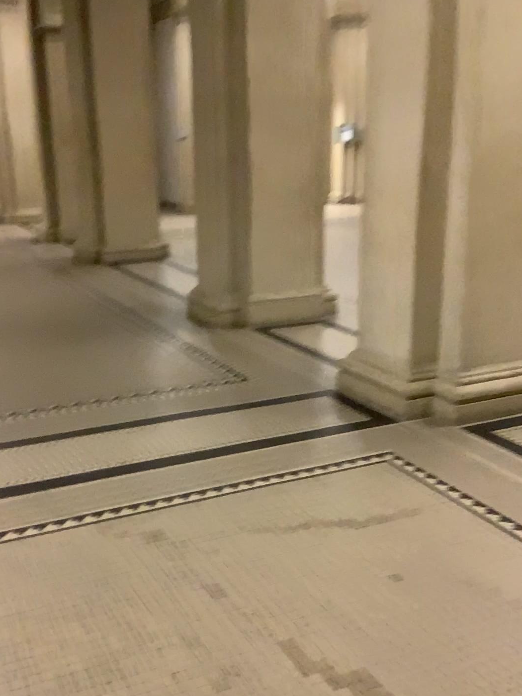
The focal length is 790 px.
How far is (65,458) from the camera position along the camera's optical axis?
12.7ft

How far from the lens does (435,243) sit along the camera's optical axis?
4.25 m

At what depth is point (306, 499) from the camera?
11.2 feet

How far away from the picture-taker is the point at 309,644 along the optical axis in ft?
7.92

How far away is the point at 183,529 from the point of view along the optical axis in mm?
3150

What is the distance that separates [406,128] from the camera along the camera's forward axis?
426cm

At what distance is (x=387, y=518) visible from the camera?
10.6 ft

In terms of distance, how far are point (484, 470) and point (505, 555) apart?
793 millimetres

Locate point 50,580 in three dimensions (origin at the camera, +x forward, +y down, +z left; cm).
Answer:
(276, 83, 75)

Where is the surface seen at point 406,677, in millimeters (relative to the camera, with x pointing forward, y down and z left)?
(2257, 946, -417)

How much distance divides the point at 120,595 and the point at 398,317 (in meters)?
2.46

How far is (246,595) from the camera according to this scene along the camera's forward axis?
2676 mm

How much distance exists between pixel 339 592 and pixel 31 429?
2.21m

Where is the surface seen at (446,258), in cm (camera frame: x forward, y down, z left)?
(419, -46, -96)

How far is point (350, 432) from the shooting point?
4193 millimetres
